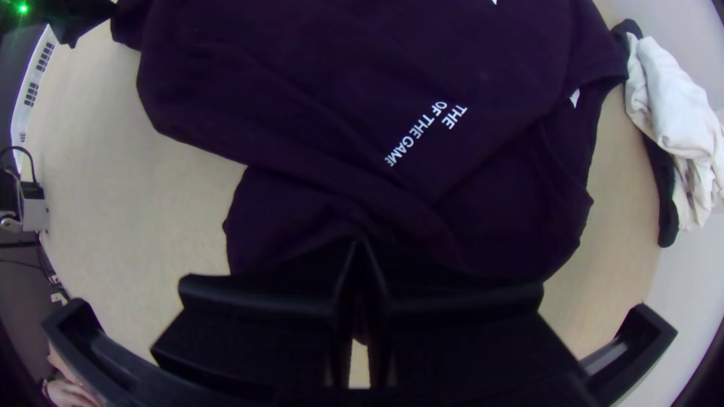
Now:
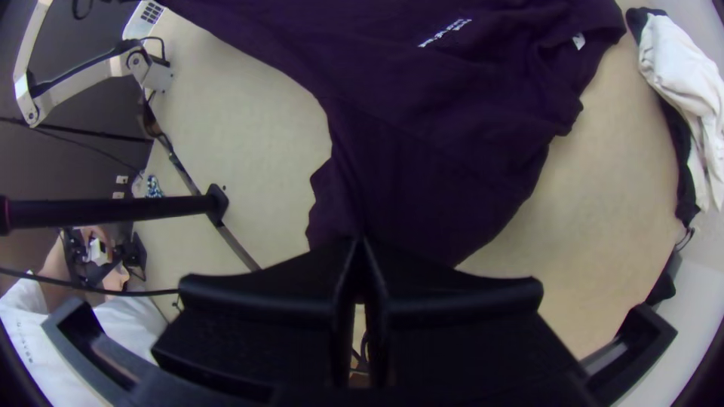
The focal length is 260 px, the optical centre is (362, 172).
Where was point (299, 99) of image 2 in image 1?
hidden
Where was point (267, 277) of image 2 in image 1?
on the gripper
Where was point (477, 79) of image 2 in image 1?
[472, 241]
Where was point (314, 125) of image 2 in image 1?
hidden
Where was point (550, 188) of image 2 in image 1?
[550, 307]
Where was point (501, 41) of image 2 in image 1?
[500, 153]
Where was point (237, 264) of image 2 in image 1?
out of view
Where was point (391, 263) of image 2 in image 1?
on the gripper
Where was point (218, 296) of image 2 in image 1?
on the gripper
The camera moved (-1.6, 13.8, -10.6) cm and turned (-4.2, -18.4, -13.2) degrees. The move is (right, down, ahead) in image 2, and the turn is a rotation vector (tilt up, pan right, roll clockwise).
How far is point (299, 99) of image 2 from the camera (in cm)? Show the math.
Match in image 1: hidden, so can't triangulate
Depth ≈ 31.0 cm
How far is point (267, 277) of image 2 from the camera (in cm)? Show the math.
Match in image 1: it moves with the camera, so can't triangulate
Depth ≈ 4.8 cm
